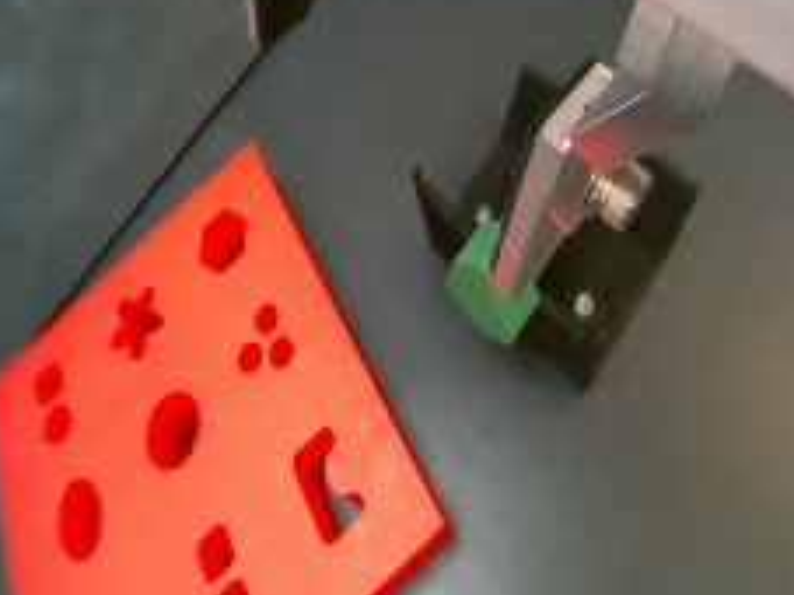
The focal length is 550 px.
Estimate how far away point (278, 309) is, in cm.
33.9
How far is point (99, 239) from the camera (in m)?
0.450
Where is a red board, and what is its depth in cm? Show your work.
Position in the image: (201, 467)
Opposite edges: (7, 544), (363, 364)
Size in pixels = sqrt((363 - 7)^2 + (544 - 364)^2) = 399 px
True size ≈ 23.8 cm
Distance from the camera = focal length * true size / size in pixels = 550 * 23.8 / 399 = 32.8 cm
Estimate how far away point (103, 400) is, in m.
0.351
